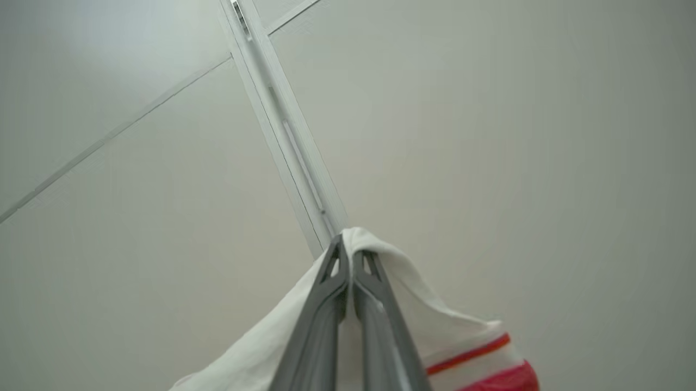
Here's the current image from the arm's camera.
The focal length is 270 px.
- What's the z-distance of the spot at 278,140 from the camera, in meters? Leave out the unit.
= 0.427
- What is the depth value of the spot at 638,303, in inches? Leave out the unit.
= 11.6
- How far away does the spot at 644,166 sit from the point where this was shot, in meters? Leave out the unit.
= 0.305
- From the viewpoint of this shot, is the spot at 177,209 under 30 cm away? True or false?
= False.
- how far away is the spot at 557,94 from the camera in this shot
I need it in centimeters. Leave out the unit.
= 34.3
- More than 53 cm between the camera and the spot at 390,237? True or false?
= False.
